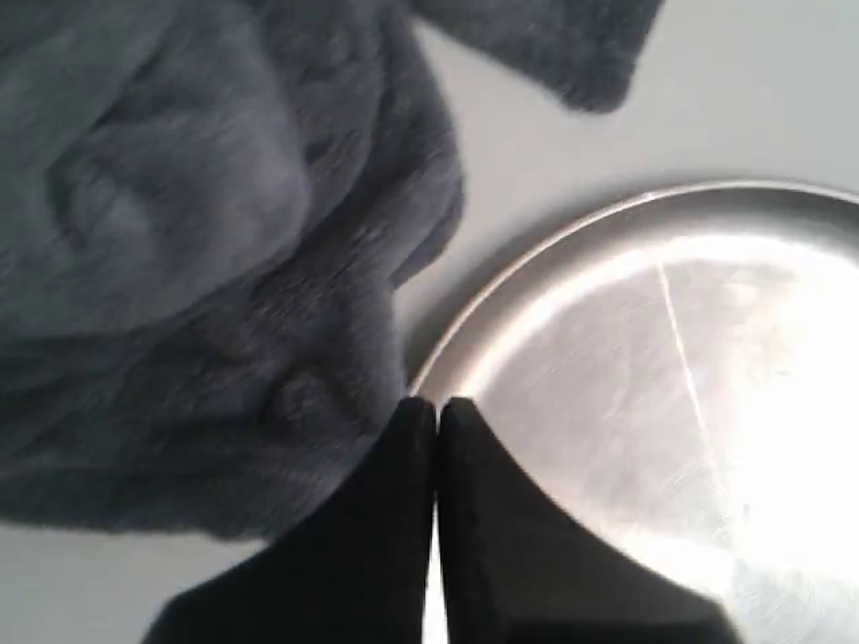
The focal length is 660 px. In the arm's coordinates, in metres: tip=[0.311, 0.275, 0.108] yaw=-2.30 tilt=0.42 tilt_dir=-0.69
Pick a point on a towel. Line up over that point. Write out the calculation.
Towel: at (231, 173)
Going straight down, the gripper lands at: (431, 409)
Gap right in the picture ≈ -0.050 m
Gap up in the picture ≈ 0.065 m
Picture right, in the arm's axes = (cos(yaw), sin(yaw)) = (cos(-2.30), sin(-2.30)) = (-0.666, -0.746)
Picture up, in the arm's axes = (-sin(yaw), cos(yaw)) = (0.746, -0.666)
Move = gap right · picture right + gap up · picture up = -0.050 · (-0.666, -0.746) + 0.065 · (0.746, -0.666) = (0.082, -0.006) m
New position = tip + move = (0.311, 0.275) + (0.082, -0.006) = (0.393, 0.269) m
Length of the move = √(0.082² + (-0.006)²) = 0.082 m
Already lined up (within 0.02 m)? 0.082 ≥ 0.02, so no
